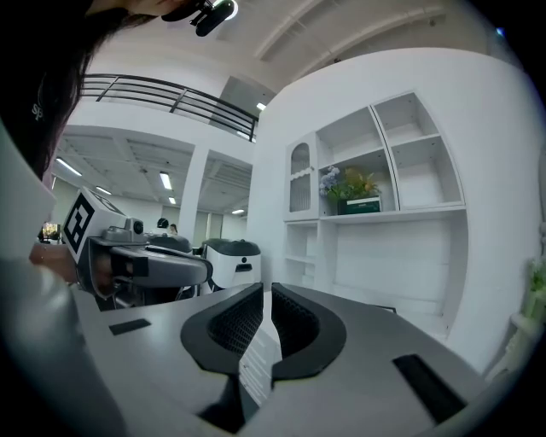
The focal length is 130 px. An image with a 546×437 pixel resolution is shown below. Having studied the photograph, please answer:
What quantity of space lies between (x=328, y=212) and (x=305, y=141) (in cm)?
55.5

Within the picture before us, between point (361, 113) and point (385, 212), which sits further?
point (361, 113)

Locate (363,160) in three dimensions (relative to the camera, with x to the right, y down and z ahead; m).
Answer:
(0.502, -0.312, 0.594)

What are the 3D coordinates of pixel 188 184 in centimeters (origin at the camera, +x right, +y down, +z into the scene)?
(-111.9, -43.5, 152.8)

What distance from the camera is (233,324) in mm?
67

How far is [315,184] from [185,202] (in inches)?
61.83

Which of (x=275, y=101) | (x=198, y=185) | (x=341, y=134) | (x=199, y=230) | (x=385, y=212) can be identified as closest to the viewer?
(x=385, y=212)

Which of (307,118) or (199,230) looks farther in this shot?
(199,230)

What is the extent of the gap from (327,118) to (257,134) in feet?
5.528

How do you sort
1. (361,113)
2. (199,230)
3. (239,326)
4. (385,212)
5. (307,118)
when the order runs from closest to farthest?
(239,326)
(385,212)
(361,113)
(307,118)
(199,230)

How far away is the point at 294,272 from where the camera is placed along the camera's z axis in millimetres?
951

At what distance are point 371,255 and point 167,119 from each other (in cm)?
287.9

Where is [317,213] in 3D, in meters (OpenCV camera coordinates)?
(0.265, -0.019, 0.725)

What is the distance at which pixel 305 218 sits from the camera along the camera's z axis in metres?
0.788

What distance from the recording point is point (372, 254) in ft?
2.111

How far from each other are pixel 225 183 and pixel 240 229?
352.3cm

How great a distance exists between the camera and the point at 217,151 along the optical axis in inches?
71.40

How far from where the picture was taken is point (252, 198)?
1.999m

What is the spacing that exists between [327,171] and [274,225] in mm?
883

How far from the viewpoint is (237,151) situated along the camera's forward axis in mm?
2020

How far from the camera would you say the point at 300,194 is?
86.3cm

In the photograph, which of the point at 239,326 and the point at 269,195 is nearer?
the point at 239,326

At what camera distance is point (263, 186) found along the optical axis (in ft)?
5.944
